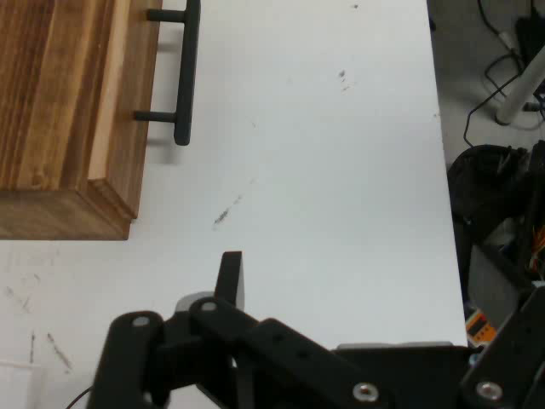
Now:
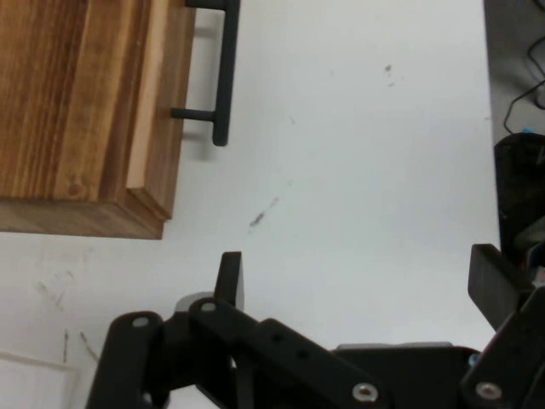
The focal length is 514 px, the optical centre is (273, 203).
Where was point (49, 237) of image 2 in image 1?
[17, 242]
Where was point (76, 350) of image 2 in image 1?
[43, 351]
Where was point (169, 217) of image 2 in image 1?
[135, 217]
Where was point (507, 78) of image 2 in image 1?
[466, 96]
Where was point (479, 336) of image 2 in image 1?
[437, 318]
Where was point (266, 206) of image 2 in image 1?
[229, 204]
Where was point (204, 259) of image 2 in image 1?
[170, 257]
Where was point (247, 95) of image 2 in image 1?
[209, 102]
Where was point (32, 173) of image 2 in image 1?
out of view
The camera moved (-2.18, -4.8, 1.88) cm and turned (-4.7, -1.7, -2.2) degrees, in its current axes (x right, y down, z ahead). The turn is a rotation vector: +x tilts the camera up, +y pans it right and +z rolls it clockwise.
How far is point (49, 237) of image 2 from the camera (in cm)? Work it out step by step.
Match in image 1: (17, 242)
Lens distortion: small
Without the rotation = (17, 242) rotated by (4.7, 1.7, 2.2) degrees = (36, 190)
Parallax in y = 190 − 237 = -47 px
Pixels from centre = 190 − 203 = -13 px
Depth = (focal length × move down − pixels from centre × move ahead) ÷ parallax = (514 × (-4.8) − (-13) × 1.88) ÷ (-47) = (-2467.2 − (-24.44)) ÷ (-47) = -2442.76 ÷ (-47) = 52.0 cm
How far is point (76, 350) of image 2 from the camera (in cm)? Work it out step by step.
Match in image 1: (43, 351)
Lens distortion: small
Without the rotation = (43, 351) rotated by (4.7, 1.7, 2.2) degrees = (61, 296)
Parallax in y = 296 − 350 = -54 px
Pixels from centre = 296 − 203 = 93 px
Depth = (focal length × move down − pixels from centre × move ahead) ÷ parallax = (514 × (-4.8) − 93 × 1.88) ÷ (-54) = (-2467.2 − 174.84) ÷ (-54) = -2642.04 ÷ (-54) = 48.9 cm
